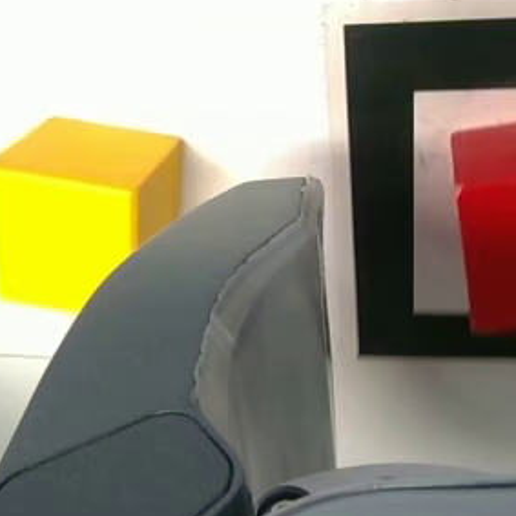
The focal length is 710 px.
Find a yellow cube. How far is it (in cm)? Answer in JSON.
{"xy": [79, 194], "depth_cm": 17.4}
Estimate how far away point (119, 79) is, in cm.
20.2
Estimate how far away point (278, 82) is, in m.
0.20
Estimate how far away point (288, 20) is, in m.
0.19
